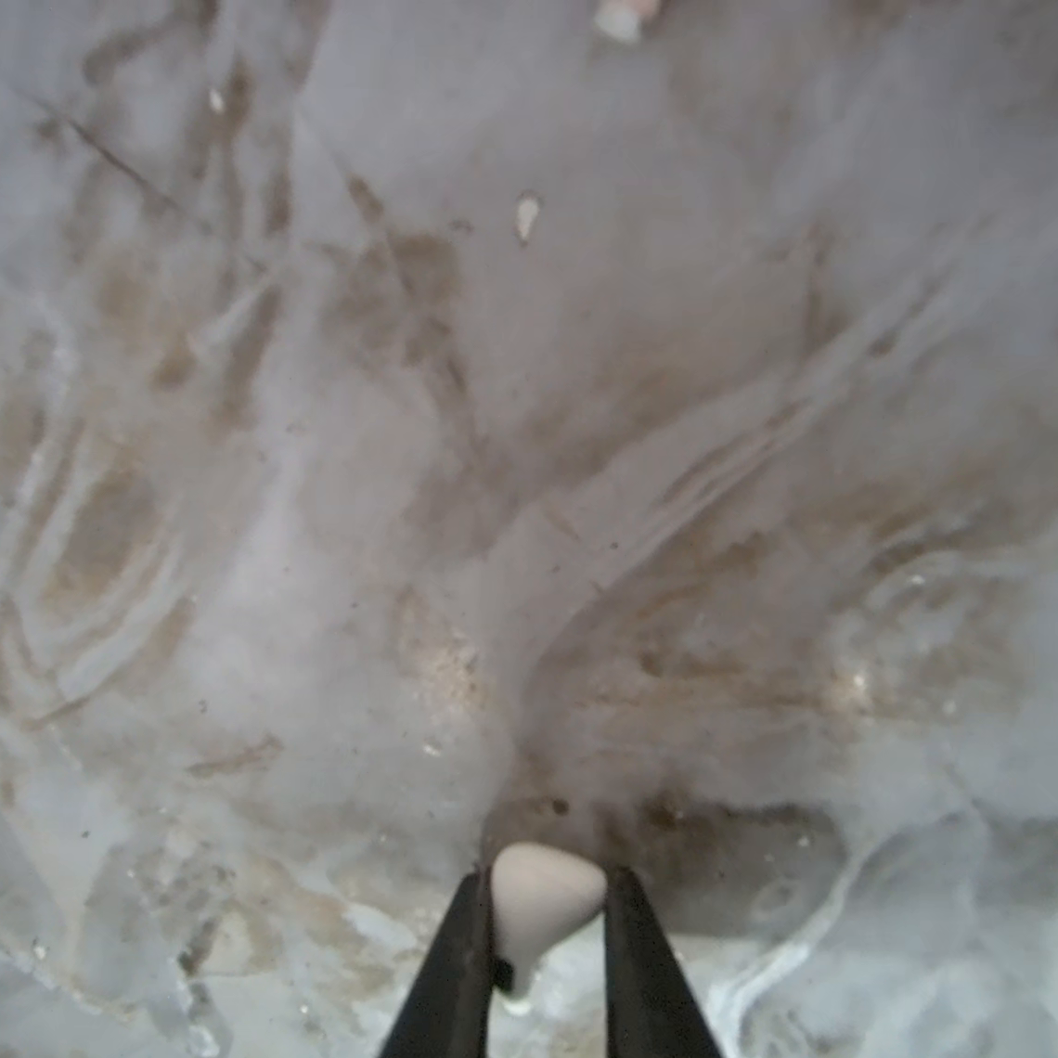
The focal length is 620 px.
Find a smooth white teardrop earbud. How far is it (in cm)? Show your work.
Pixel: (548, 887)
Edge pixels: (490, 876), (562, 940)
Apparent size = sqrt((562 - 490)**2 + (940 - 876)**2) = 96 px
Real size ~ 1.5 cm
Depth = focal length * real size / apparent size = 620 * 1.5 / 96 = 9.7 cm
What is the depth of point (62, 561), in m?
0.09
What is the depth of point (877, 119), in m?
0.06
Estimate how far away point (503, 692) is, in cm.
8.7
